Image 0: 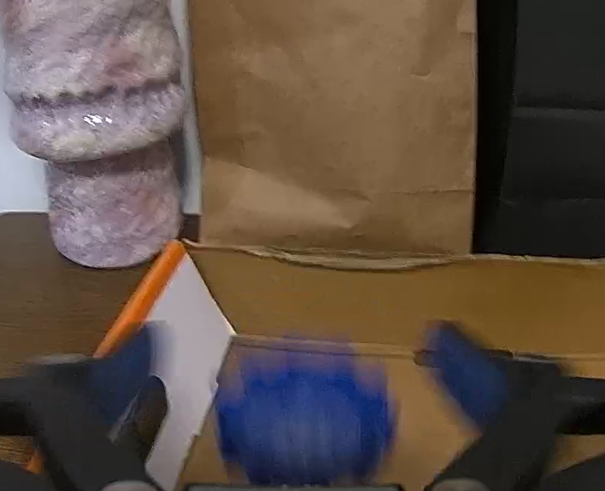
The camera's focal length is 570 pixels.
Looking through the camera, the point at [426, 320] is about 31.0 centimetres away.
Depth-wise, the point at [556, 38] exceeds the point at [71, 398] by 22.1 centimetres.
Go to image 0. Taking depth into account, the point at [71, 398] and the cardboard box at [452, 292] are 24.4 centimetres apart.
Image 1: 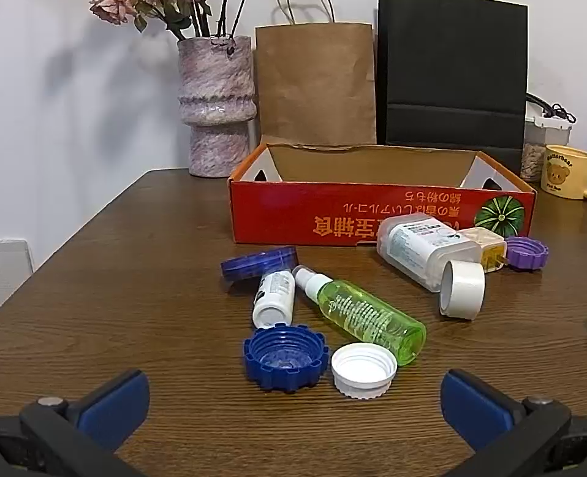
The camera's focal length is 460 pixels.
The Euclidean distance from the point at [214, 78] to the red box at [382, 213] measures 39.0 centimetres.
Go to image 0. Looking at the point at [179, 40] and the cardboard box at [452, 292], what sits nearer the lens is the cardboard box at [452, 292].
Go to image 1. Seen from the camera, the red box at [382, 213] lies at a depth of 46.2 centimetres.
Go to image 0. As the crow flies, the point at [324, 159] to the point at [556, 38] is 18.0 centimetres.
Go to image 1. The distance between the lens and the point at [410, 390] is 26.9 centimetres.
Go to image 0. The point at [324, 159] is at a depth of 39.8 centimetres.
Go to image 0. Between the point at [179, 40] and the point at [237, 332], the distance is 22.9 centimetres.
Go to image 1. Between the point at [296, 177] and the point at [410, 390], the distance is 46.4 centimetres.
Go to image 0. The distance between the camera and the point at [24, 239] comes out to 44.8 centimetres.
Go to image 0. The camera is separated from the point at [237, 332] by 33.1 centimetres.
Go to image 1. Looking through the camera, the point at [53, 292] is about 39.3 centimetres away.
